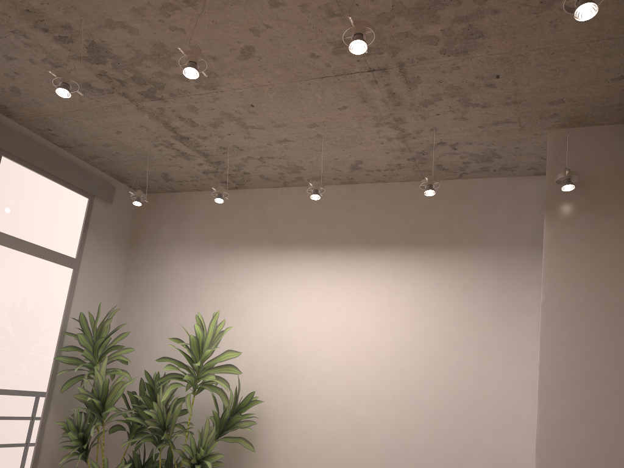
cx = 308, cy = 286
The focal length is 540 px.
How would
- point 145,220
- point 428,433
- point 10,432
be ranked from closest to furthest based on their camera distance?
point 428,433 < point 10,432 < point 145,220

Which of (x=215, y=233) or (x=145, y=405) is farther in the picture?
(x=215, y=233)

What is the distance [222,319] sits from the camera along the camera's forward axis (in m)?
4.97

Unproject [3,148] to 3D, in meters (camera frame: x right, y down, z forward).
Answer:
(-2.40, -1.09, 4.24)

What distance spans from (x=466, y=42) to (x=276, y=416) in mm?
3136

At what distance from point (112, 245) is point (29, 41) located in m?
2.42

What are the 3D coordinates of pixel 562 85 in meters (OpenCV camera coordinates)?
(1.43, -1.12, 3.01)

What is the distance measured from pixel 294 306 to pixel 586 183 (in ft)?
8.01

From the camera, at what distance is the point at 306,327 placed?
4.62 m

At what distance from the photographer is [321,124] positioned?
3778mm

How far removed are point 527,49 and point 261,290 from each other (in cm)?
291

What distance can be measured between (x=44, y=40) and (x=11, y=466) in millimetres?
3315

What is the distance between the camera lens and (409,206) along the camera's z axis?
4.50 metres

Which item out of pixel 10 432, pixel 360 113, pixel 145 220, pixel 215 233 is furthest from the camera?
pixel 145 220

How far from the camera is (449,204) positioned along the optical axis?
4369mm

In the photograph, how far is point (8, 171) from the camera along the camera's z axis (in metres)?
4.32

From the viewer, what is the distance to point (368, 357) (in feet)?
14.2

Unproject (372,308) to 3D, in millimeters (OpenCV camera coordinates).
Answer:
(530, 179, 4422)

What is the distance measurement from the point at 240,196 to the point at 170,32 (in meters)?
2.29

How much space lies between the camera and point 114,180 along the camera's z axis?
5385 mm

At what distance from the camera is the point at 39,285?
4625 millimetres

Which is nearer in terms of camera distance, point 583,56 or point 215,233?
point 583,56

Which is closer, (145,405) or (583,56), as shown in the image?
(583,56)
